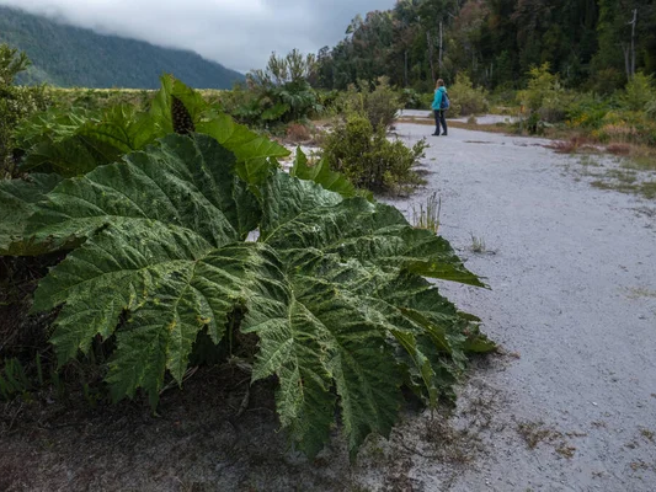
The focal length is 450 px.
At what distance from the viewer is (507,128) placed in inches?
618

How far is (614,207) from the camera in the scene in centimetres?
523

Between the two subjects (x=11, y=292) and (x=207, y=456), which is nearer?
(x=207, y=456)

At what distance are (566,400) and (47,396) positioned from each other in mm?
1943

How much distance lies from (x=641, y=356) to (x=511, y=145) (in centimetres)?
983

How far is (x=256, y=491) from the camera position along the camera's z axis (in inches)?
49.1

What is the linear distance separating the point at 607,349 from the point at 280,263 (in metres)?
1.80

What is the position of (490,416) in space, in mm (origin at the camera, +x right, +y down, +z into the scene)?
(601, 632, 1675)

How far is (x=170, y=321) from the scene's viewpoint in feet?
3.51

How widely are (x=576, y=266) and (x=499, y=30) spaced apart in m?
60.5

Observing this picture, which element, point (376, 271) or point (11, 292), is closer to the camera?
point (376, 271)

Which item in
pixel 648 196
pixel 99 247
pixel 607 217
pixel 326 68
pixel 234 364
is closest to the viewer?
pixel 99 247

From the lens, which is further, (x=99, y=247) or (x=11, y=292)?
(x=11, y=292)

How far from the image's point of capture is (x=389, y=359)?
3.85ft

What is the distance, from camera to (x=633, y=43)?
34.6 meters

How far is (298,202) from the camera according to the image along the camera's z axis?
1.60m

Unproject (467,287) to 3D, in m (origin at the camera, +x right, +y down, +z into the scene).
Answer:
(0.89, 0.27, 2.91)

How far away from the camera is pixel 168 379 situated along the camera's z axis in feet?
5.30

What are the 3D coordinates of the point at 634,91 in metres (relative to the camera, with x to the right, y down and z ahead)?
(11.51, -5.81, 17.11)

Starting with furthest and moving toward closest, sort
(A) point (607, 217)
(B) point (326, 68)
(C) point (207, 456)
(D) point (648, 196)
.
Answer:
(B) point (326, 68) → (D) point (648, 196) → (A) point (607, 217) → (C) point (207, 456)

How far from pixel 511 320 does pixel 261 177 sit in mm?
1612

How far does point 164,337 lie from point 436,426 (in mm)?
1008

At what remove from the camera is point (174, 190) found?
1.40 metres
